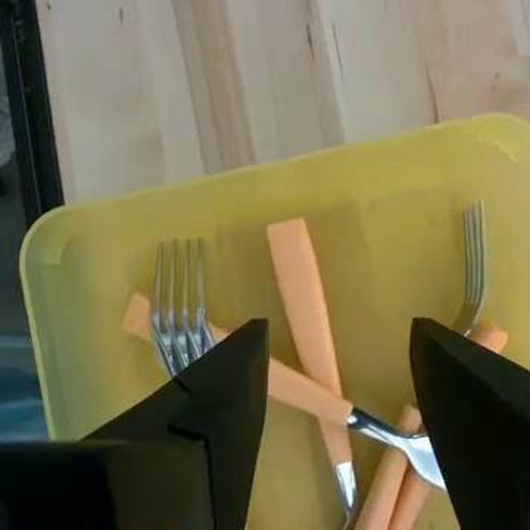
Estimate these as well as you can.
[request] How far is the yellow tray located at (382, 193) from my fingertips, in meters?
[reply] 0.127
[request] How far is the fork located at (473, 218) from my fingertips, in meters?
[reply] 0.134
